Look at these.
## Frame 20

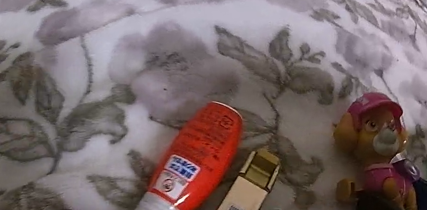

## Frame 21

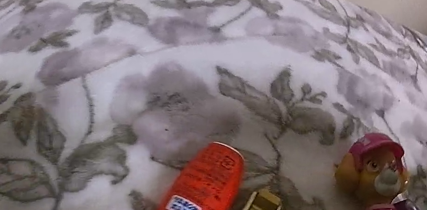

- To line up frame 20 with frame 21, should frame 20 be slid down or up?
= down
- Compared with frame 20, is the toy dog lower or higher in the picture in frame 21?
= lower
